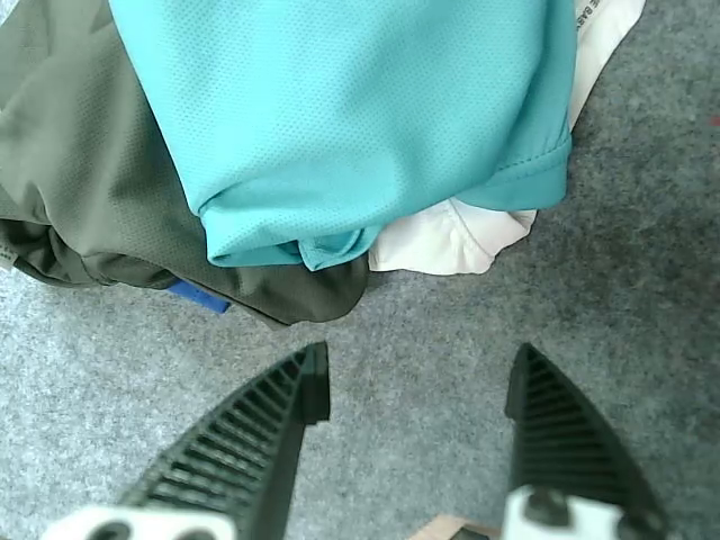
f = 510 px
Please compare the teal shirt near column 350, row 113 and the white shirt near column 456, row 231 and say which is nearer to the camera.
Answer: When the teal shirt near column 350, row 113 and the white shirt near column 456, row 231 are compared by distance to the camera, the closer is the teal shirt.
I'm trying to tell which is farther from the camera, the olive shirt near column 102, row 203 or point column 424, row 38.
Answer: Of the two, the olive shirt near column 102, row 203 and point column 424, row 38, the farther is the olive shirt near column 102, row 203.
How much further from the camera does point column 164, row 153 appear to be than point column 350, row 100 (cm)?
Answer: Compared with point column 350, row 100, point column 164, row 153 is farther from the lens by 3.5 centimetres.
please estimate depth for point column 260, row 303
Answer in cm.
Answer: From where the picture was taken, point column 260, row 303 is about 21.0 centimetres away.
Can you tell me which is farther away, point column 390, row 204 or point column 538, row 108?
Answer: Of point column 390, row 204 and point column 538, row 108, the one farther from the camera is point column 538, row 108.
